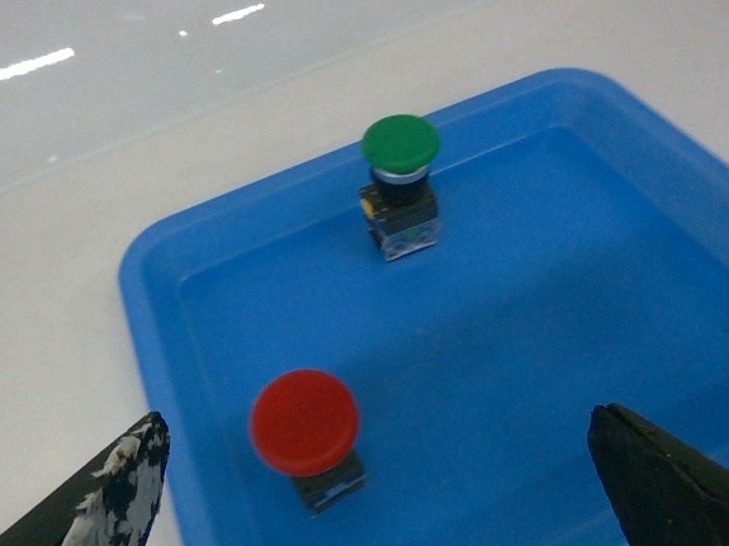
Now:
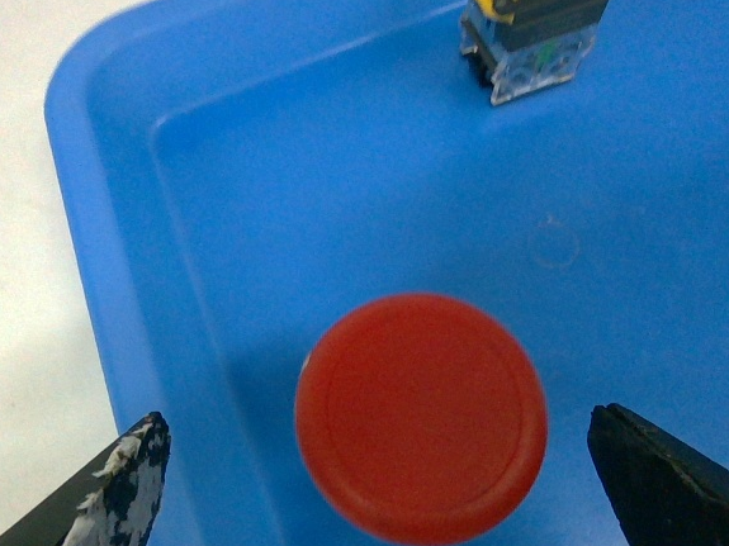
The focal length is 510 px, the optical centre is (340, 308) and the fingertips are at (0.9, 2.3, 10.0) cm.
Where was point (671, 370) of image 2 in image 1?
[493, 417]
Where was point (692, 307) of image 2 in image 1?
[506, 380]
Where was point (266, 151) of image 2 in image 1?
[248, 292]
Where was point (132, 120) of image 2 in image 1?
[167, 278]
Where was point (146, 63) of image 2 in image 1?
[177, 245]
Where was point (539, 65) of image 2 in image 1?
[411, 238]
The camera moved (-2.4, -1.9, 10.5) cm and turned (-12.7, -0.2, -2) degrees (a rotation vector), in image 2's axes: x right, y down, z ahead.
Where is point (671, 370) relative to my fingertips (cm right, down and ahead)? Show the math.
In image 1: (493, 417)
Lens distortion: small
With the camera's turn undone = (493, 417) rotated by (12.7, 0.2, 2) degrees = (490, 308)
Shift in x = 490 - 671 = -181 px
Pixels from centre = 490 - 340 = 150 px
Depth = (focal length * move right - pixels from centre * move ahead) / shift = (510 * (-2.4) - 150 * 10.5) / (-181) = (-1224 - 1575) / (-181) = -2799 / (-181) = 15.5 cm
Right of the camera = (x - centre x) * depth / focal length = (671 - 340) * 15.5 / 510 = 10.1 cm
Down from the camera = (y - centre y) * depth / focal length = (370 - 308) * 15.5 / 510 = 1.9 cm
Offset = (right, down, depth) - fingertips = (10.1, 1.9, 15.5) - (0.9, 2.3, 10.0) = (9.2, -0.4, 5.5) cm
Between the fingers? no
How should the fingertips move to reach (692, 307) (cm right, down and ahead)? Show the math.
In image 1: (506, 380)
Lens distortion: small
With the camera's turn undone = (506, 380) rotated by (12.7, 0.2, 2) degrees = (506, 272)
Shift in x = 506 - 692 = -186 px
Pixels from centre = 506 - 340 = 166 px
Depth = (focal length * move right - pixels from centre * move ahead) / shift = (510 * (-2.4) - 166 * 10.5) / (-186) = (-1224 - 1743) / (-186) = -2967 / (-186) = 16.0 cm
Right of the camera = (x - centre x) * depth / focal length = (692 - 340) * 16.0 / 510 = 11.0 cm
Down from the camera = (y - centre y) * depth / focal length = (307 - 308) * 16.0 / 510 = 0.0 cm
Offset = (right, down, depth) - fingertips = (11.0, 0.0, 16.0) - (0.9, 2.3, 10.0) = (10.1, -2.3, 6.0) cm
Between the fingers? no
